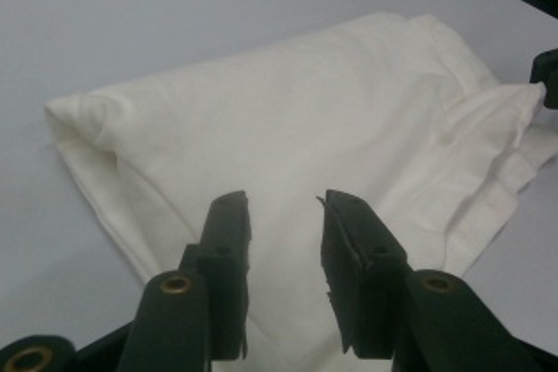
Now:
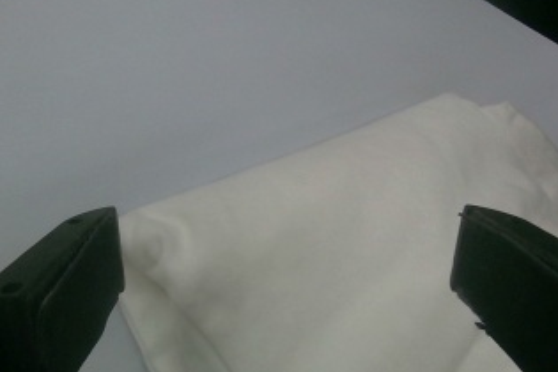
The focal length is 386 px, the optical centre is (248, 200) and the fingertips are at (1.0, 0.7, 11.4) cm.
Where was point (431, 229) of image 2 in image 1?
[356, 105]
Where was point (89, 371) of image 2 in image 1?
[45, 224]
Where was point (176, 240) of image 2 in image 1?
[119, 107]
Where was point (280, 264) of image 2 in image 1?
[218, 129]
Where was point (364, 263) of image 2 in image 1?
[295, 129]
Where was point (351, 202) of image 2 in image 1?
[283, 83]
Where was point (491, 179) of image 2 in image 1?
[411, 69]
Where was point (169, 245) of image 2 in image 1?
[113, 109]
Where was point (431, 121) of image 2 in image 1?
[361, 26]
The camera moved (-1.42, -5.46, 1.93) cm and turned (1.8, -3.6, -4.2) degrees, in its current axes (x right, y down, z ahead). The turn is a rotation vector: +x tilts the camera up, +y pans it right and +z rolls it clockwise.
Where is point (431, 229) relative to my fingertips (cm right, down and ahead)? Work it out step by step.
Match in image 1: (356, 105)
Lens distortion: small
With the camera's turn undone = (356, 105) rotated by (-1.8, 3.6, 4.2) degrees = (388, 125)
Disparity in y = 125 - 229 = -104 px
Pixels from centre = 125 - 200 = -75 px
Depth = (focal length * move down - pixels from centre * move ahead) / disparity = (386 * (-5.46) - (-75) * 1.93) / (-104) = (-2107.56 - (-144.75)) / (-104) = -1962.81 / (-104) = 18.9 cm
Right of the camera = (x - centre x) * depth / focal length = (431 - 248) * 18.9 / 386 = 9.0 cm
Down from the camera = (y - centre y) * depth / focal length = (229 - 200) * 18.9 / 386 = 1.4 cm
From the fingertips = (right, down, depth) - fingertips = (9.0, 1.4, 18.9) - (1.0, 0.7, 11.4) = (8.0, 0.7, 7.5) cm
Between the fingers? no
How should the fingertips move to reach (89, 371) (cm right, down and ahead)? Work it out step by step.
Match in image 1: (45, 224)
Lens distortion: small
With the camera's turn undone = (45, 224) rotated by (-1.8, 3.6, 4.2) degrees = (73, 222)
Disparity in y = 222 - 371 = -149 px
Pixels from centre = 222 - 200 = 22 px
Depth = (focal length * move down - pixels from centre * move ahead) / disparity = (386 * (-5.46) - 22 * 1.93) / (-149) = (-2107.56 - 42.46) / (-149) = -2150.02 / (-149) = 14.4 cm
Right of the camera = (x - centre x) * depth / focal length = (89 - 248) * 14.4 / 386 = -5.9 cm
Down from the camera = (y - centre y) * depth / focal length = (371 - 200) * 14.4 / 386 = 6.4 cm
From the fingertips = (right, down, depth) - fingertips = (-5.9, 6.4, 14.4) - (1.0, 0.7, 11.4) = (-6.9, 5.7, 3.0) cm
Between the fingers? no
